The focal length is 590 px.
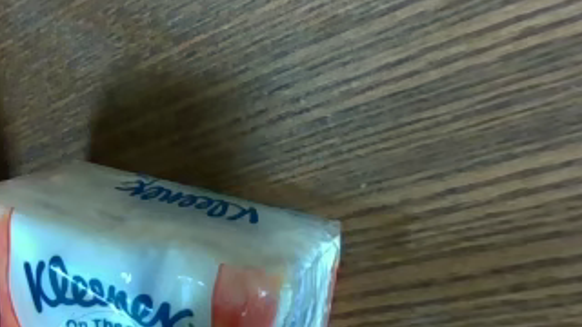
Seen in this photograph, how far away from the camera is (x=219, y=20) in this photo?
0.315ft

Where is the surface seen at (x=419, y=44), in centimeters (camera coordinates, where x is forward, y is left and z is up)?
(8.6, -1.8, 1.7)

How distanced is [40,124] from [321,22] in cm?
6.0

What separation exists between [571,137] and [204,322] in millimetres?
56

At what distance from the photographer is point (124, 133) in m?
0.107

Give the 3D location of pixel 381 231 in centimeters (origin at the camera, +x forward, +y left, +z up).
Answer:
(9.4, -1.4, -1.1)

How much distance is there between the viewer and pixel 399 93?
3.50 inches

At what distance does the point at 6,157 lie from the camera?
0.387 feet

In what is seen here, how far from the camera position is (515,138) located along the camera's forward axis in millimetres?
85

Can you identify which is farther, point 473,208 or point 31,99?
point 31,99

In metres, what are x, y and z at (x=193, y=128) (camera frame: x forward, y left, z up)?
(0.101, 0.017, 0.006)

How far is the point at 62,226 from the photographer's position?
0.086 metres

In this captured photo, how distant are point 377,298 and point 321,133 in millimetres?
28

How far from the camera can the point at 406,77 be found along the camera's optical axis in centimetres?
8.8

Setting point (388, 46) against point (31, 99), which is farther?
point (31, 99)

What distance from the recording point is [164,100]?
0.102 metres

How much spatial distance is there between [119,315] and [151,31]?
1.88 inches

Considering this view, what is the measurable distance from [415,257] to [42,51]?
0.253 ft

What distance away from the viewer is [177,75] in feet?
0.330

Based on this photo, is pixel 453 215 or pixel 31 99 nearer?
pixel 453 215

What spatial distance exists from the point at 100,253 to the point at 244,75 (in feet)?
0.119
